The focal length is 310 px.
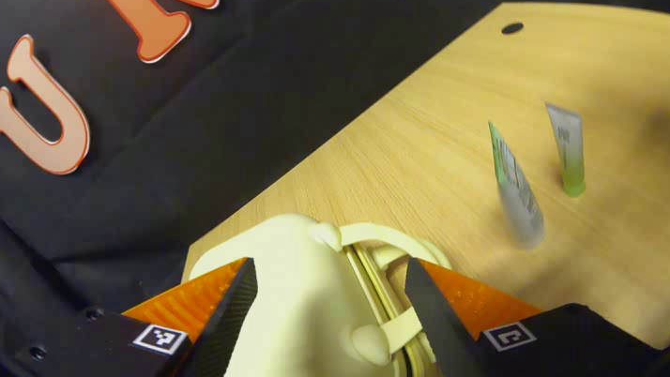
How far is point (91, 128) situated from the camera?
0.452 meters

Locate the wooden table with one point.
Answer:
(631, 73)

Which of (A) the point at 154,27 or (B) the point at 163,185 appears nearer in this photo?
(A) the point at 154,27

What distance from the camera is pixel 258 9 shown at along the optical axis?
1.358ft

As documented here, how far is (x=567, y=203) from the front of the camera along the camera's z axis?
255mm

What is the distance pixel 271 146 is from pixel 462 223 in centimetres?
42.5

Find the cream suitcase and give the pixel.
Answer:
[302, 345]

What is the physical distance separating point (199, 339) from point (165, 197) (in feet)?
2.080

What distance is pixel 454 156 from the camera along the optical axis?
0.409 metres

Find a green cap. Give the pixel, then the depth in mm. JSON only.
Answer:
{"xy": [568, 153], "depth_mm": 215}

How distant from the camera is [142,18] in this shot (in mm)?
347

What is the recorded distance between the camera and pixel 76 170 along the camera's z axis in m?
0.491

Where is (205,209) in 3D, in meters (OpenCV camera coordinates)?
(-0.304, 0.066, 0.664)

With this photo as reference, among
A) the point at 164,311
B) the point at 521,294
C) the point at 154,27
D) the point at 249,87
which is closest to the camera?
the point at 164,311

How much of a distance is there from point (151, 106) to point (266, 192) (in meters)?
0.331

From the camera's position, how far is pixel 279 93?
0.540 metres

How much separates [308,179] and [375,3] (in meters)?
0.420

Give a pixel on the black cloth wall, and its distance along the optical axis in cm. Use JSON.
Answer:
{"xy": [312, 73], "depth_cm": 53.1}

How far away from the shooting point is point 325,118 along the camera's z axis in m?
0.609

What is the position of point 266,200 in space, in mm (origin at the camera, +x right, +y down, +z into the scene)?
(-149, 32, 650)

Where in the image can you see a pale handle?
[387, 242]

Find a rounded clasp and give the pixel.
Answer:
(373, 345)

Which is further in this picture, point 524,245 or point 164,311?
point 524,245
